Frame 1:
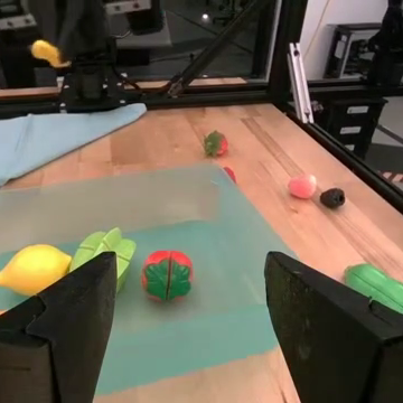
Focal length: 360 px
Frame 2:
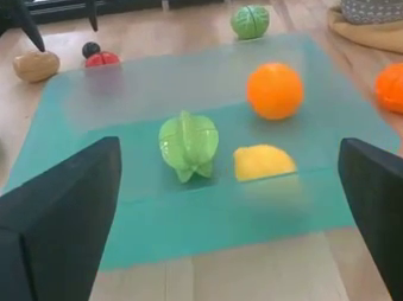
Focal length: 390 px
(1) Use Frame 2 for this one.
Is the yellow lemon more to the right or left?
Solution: Right.
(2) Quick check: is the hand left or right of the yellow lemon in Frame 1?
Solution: Right.
